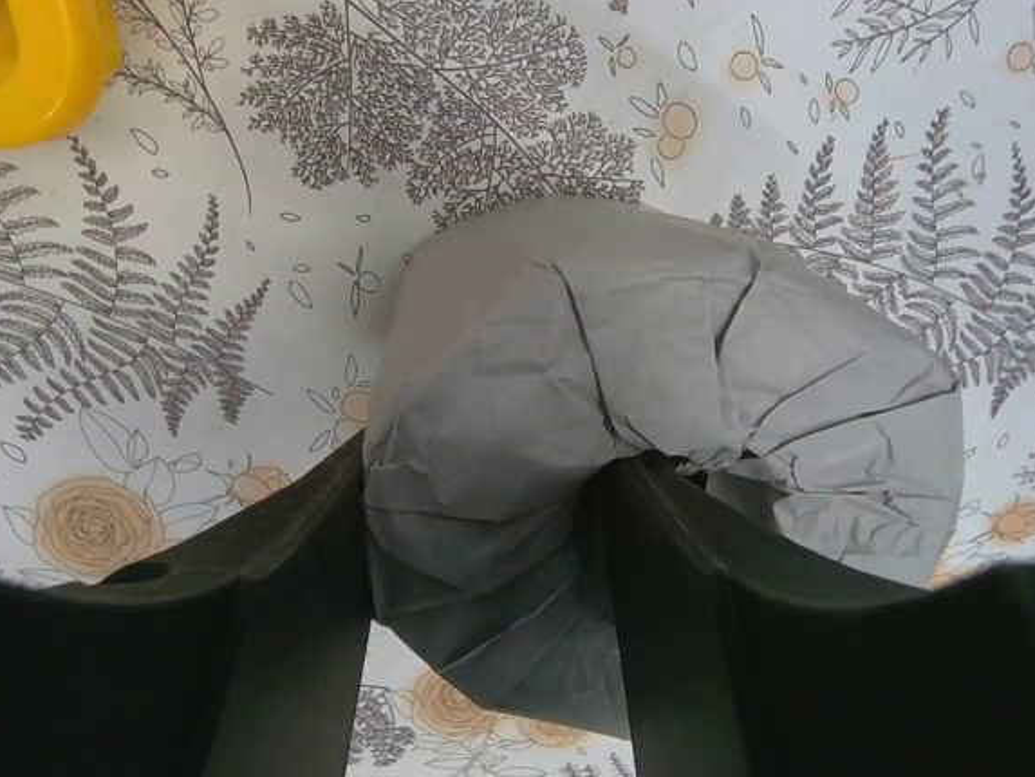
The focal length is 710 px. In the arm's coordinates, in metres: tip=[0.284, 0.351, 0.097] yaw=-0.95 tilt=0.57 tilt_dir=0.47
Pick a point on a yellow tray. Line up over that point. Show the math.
Yellow tray: pixel (20, 49)
Spot straight below the gripper: (494, 442)
Gap right in the picture ≈ -0.087 m
Gap up in the picture ≈ 0.077 m
Picture right, in the arm's axes = (cos(yaw), sin(yaw)) = (cos(-0.95), sin(-0.95)) = (0.582, -0.813)
Picture up, in the arm's axes = (-sin(yaw), cos(yaw)) = (0.813, 0.582)
Move = gap right × picture right + gap up × picture up = -0.087 × (0.582, -0.813) + 0.077 × (0.813, 0.582) = (0.012, 0.116) m
Target = tip + move = (0.284, 0.351) + (0.012, 0.116) = (0.296, 0.467) m
Length of the move = √(0.012² + 0.116²) = 0.117 m
Lined up before the move (within 0.02 m)? 0.117 ≥ 0.02, so no
